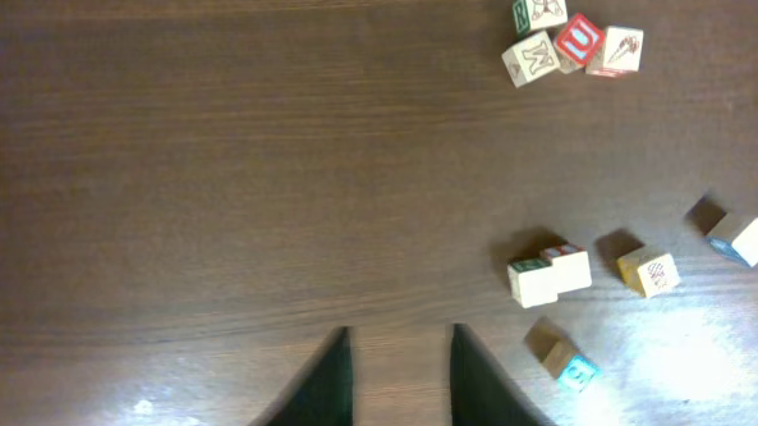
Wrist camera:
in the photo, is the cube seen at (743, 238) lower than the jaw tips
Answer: No.
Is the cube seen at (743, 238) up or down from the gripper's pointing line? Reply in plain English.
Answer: For pointing at the cube seen at (743, 238), the required vertical shift in gripper coordinates is down.
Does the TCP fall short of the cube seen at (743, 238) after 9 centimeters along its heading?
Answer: yes
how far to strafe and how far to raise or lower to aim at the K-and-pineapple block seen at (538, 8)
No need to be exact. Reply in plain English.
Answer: It needs 10 centimeters to the right and 7 centimeters up.
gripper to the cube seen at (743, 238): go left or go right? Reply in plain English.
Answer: From what I can see, right.
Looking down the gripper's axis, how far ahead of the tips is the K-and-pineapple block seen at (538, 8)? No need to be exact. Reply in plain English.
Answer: 28 centimeters.
